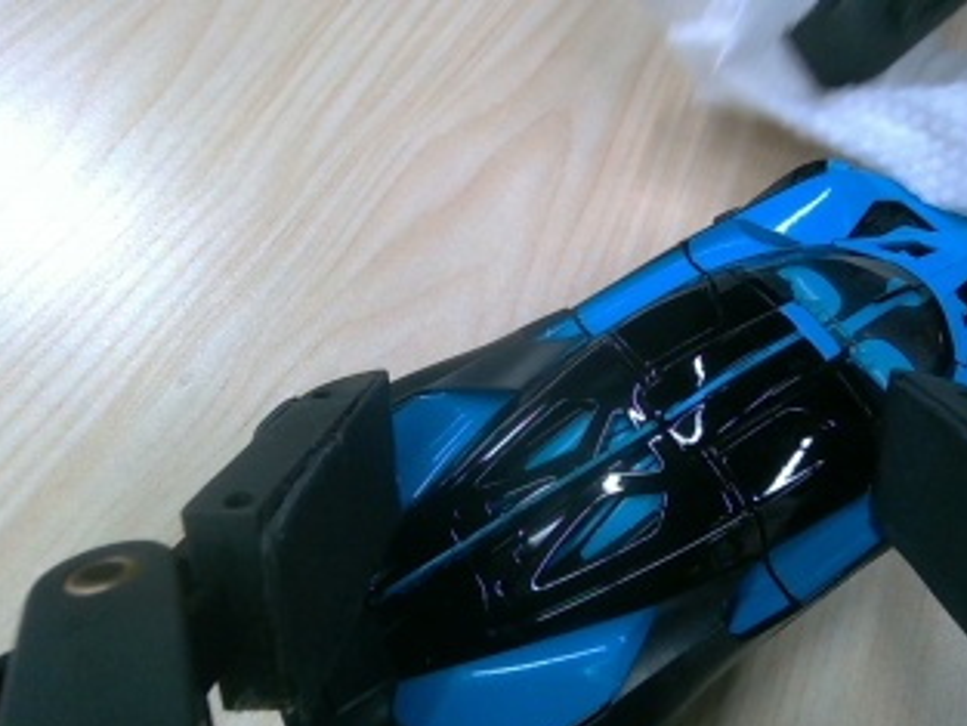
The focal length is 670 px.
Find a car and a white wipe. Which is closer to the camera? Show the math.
Car: at (637, 446), depth ≈ 8.9 cm
White wipe: at (916, 125), depth ≈ 13.6 cm
Depths: 8.9 < 13.6
Closer: car
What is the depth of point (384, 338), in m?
0.15
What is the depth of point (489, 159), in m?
0.17
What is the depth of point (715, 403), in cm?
9.7
